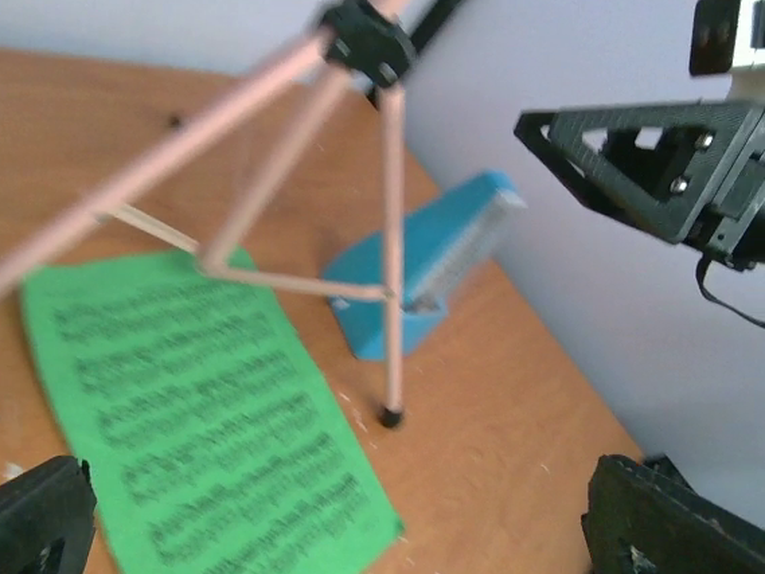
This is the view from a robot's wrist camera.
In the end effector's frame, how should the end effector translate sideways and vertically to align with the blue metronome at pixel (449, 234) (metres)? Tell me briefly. Go 0.095 m right and 0.068 m down.
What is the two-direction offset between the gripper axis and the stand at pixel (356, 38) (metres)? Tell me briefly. It's 0.009 m right and 0.079 m up.
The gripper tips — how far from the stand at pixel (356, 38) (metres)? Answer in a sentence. Measured at the fingertips, my distance to the stand at pixel (356, 38) is 0.236 m.
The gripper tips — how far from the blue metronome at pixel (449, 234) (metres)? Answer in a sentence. Measured at the fingertips, my distance to the blue metronome at pixel (449, 234) is 0.375 m.
